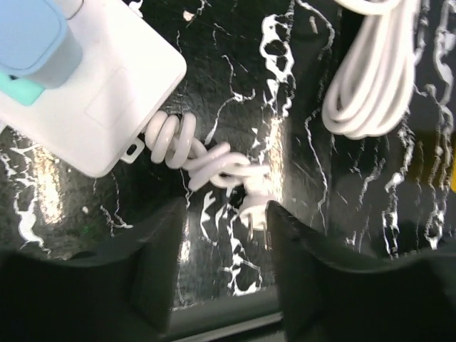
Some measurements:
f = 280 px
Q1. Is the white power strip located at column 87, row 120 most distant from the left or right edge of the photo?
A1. right

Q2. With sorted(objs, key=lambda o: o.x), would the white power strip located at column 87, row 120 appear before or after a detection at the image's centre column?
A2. before

